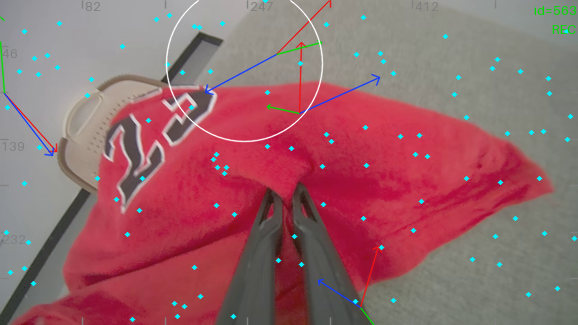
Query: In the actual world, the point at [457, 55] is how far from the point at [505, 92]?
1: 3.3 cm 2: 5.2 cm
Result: 2
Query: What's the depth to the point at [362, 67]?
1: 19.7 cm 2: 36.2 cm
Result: 1
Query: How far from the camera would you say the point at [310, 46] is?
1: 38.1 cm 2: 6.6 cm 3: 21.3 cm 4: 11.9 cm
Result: 3
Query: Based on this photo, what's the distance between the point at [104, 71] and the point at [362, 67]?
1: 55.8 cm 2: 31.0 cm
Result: 1
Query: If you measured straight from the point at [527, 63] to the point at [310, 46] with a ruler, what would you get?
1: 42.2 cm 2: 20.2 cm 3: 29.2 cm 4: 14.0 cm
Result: 2
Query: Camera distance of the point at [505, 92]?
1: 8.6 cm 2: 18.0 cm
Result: 2
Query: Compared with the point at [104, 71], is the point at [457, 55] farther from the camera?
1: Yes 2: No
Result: 2
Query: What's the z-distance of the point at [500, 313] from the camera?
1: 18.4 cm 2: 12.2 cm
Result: 2
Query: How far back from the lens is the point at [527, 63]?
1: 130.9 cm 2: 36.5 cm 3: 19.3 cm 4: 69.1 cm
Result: 3
